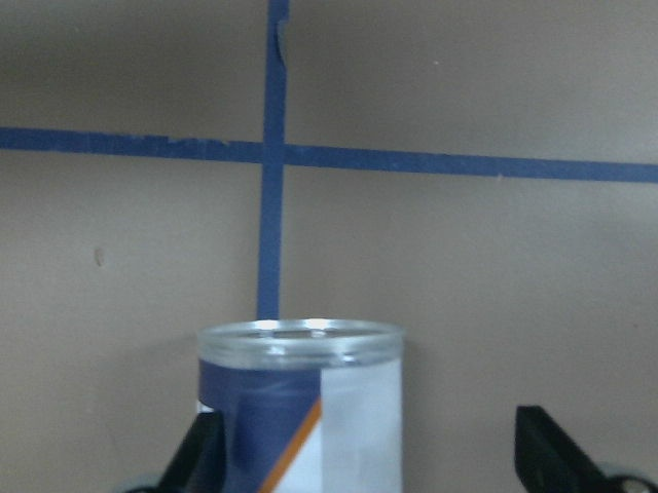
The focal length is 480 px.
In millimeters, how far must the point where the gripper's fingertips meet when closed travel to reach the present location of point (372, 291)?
76

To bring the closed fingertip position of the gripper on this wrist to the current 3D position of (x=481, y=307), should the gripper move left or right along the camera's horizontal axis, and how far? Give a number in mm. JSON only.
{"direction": "right", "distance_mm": 62}

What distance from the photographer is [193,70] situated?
223mm

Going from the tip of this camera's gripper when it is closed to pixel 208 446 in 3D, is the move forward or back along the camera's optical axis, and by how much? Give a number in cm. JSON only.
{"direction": "back", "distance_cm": 3.3}

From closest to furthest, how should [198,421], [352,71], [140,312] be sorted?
[198,421] < [140,312] < [352,71]

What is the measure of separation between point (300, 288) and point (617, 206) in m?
0.17

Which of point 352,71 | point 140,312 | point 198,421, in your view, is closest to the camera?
point 198,421

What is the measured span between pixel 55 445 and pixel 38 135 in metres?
0.14

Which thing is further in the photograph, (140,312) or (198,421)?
(140,312)

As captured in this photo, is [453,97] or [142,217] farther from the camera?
[453,97]

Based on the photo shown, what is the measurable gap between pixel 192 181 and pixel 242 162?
0.02 m

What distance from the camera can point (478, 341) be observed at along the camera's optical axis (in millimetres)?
232

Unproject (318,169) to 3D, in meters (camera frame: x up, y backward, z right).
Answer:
(0.037, -0.227, -0.006)

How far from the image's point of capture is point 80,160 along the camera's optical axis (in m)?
0.21

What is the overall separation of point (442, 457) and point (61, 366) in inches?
6.97

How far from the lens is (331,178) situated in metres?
0.23

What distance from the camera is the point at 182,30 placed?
8.79 inches

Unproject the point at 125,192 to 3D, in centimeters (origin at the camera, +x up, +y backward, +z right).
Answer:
(2.5, -21.4, -9.2)

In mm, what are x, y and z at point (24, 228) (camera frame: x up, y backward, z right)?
(9, -208, -134)

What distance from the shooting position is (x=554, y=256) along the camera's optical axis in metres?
0.24

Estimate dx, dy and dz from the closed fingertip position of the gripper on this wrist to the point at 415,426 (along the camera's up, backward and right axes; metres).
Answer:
(-0.026, -0.064, 0.028)

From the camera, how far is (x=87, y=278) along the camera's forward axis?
0.688 ft

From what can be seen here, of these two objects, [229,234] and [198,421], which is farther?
[229,234]

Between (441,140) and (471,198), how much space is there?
0.03 meters

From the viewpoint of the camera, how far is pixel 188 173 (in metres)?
0.22

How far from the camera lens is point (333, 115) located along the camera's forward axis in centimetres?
23.0

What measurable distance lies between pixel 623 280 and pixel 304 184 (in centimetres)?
17.1
